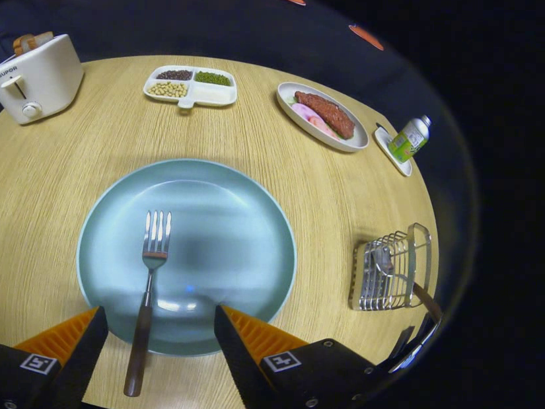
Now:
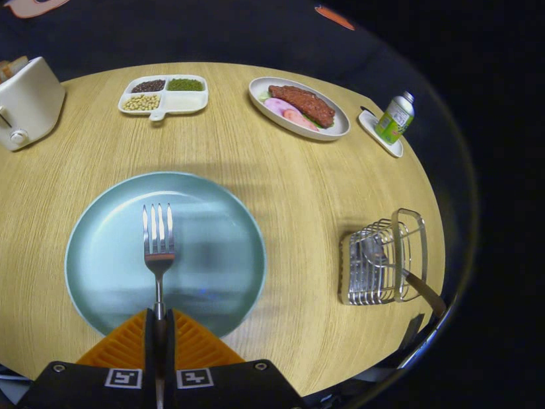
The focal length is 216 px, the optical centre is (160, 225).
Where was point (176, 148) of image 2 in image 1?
[203, 138]
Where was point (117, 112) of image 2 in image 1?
[141, 96]
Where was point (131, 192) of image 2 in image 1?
[157, 177]
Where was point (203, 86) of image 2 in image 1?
[231, 82]
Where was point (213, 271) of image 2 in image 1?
[239, 268]
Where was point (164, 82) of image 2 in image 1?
[191, 73]
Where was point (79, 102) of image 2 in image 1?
[98, 83]
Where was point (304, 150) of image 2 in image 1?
[326, 158]
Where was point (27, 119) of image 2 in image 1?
[44, 92]
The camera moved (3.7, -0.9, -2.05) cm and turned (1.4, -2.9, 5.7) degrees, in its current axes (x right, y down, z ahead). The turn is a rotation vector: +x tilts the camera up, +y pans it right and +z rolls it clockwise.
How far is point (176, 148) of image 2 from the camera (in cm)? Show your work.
Same point in image 1: (203, 138)
Lens distortion: too large to triangulate
Depth ≈ 28.8 cm
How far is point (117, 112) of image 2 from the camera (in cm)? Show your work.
Same point in image 1: (141, 96)
Lens distortion: too large to triangulate
Depth ≈ 34.4 cm
